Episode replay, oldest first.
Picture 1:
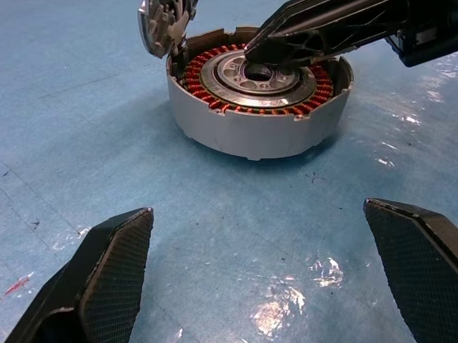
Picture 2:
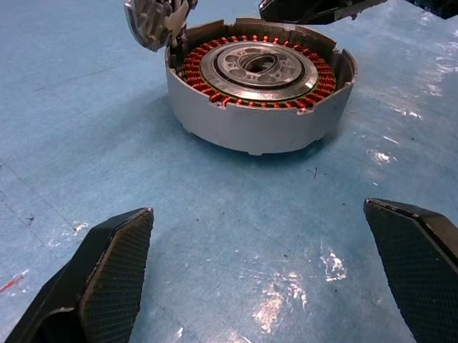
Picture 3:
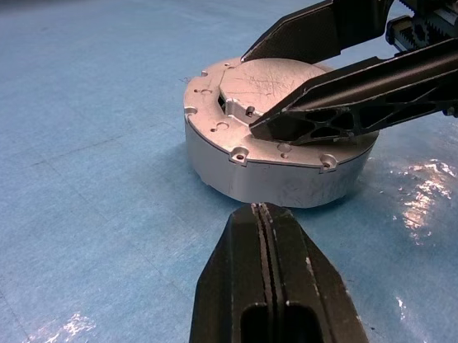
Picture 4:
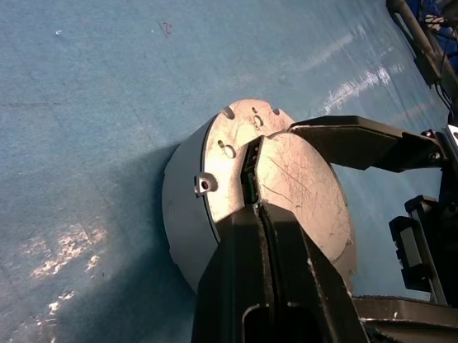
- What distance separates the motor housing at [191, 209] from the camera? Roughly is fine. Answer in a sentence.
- In this image, the depth of the motor housing at [191, 209] is roughly 103 mm.
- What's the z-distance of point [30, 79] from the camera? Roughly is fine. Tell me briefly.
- Point [30, 79] lies at roughly 115 mm from the camera.
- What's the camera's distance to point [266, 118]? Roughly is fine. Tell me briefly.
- The camera depth at point [266, 118] is 133 mm.
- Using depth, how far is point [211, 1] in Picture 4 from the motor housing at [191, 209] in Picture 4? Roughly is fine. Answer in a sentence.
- Between point [211, 1] in Picture 4 and the motor housing at [191, 209] in Picture 4, the distance is 175 mm.
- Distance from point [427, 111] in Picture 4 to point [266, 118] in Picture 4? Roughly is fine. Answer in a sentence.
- The straight-line distance between point [266, 118] in Picture 4 and point [427, 111] in Picture 4 is 641 mm.
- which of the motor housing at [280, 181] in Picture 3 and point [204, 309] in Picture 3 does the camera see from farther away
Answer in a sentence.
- Of the motor housing at [280, 181] in Picture 3 and point [204, 309] in Picture 3, the more distant from the viewpoint is the motor housing at [280, 181] in Picture 3.
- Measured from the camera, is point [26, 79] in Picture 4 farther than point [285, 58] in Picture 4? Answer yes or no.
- No
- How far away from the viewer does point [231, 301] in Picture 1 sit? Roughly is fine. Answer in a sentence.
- Seen from the camera, point [231, 301] in Picture 1 lies at a depth of 109 mm.
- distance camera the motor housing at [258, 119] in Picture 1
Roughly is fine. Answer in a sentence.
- The motor housing at [258, 119] in Picture 1 is at a depth of 126 mm.
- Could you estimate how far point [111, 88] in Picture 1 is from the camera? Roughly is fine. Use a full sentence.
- The distance from the camera to point [111, 88] in Picture 1 comes out to 180 mm.
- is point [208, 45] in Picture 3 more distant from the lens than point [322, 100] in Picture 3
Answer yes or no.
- Yes
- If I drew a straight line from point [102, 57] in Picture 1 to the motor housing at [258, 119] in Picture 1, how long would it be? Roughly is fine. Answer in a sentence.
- From point [102, 57] in Picture 1 to the motor housing at [258, 119] in Picture 1 it is 128 mm.
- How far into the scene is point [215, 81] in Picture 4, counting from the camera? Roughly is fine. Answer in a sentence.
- Measured from the camera, point [215, 81] in Picture 4 is 191 mm away.
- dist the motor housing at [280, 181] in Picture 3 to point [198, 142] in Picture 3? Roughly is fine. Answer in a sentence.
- The motor housing at [280, 181] in Picture 3 and point [198, 142] in Picture 3 sit about 40 mm from each other.
